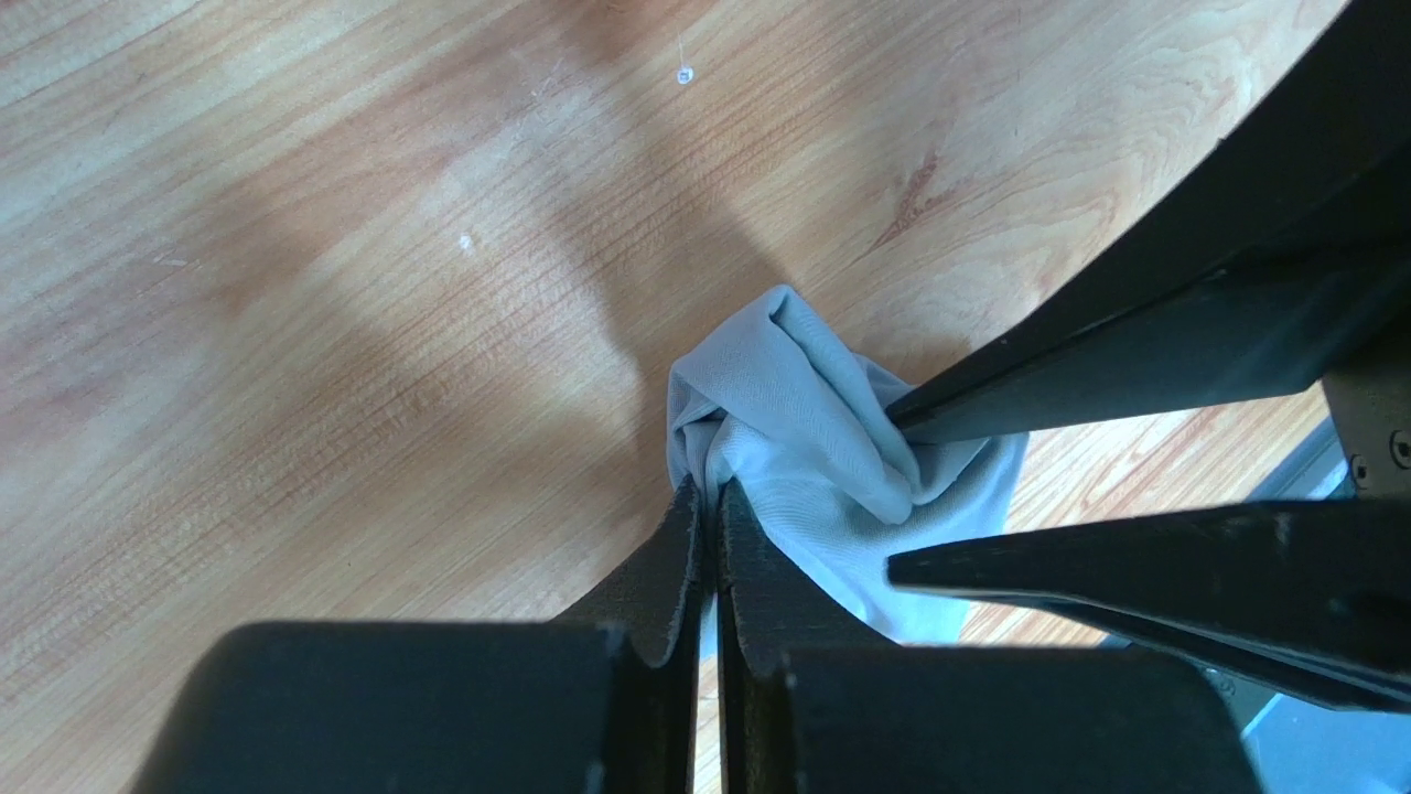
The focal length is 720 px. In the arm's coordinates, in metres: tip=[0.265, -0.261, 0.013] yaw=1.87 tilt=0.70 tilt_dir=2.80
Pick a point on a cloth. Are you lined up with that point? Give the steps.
Cloth: pixel (811, 430)
Going straight down, the gripper lands at: (696, 481)
Offset right in the image ≈ 0.015 m
Offset up in the image ≈ 0.015 m
Image right, in the arm's axes = (cos(yaw), sin(yaw)) = (cos(1.87), sin(1.87)) = (-0.295, 0.956)
Image up, in the arm's axes = (-sin(yaw), cos(yaw)) = (-0.956, -0.295)
Move = offset right × image right + offset up × image up = 0.015 × (-0.295, 0.956) + 0.015 × (-0.956, -0.295) = (-0.019, 0.010) m
Goal = tip + move = (0.265, -0.261) + (-0.019, 0.010) = (0.246, -0.251) m
Length of the move = √((-0.019)² + 0.010²) = 0.021 m
Lined up (within 0.02 m)? 0.021 ≥ 0.02, so no
